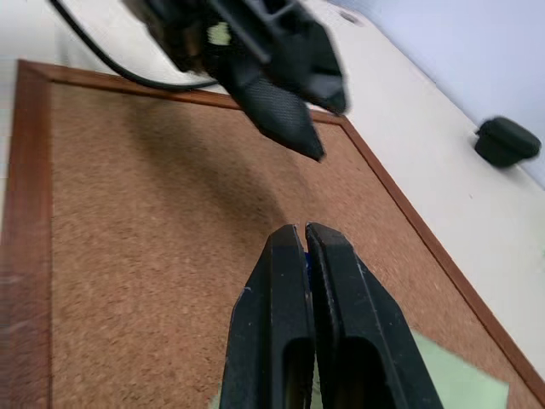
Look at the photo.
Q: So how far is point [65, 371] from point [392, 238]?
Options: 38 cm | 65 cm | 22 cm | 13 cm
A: 22 cm
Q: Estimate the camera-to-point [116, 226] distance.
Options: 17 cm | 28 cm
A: 17 cm
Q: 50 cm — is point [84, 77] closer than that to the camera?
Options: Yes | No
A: Yes
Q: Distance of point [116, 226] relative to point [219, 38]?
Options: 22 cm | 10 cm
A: 10 cm
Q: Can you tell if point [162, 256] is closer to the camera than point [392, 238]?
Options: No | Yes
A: Yes
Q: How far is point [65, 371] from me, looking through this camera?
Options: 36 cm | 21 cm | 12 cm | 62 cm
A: 12 cm
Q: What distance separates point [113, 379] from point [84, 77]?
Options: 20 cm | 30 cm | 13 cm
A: 20 cm
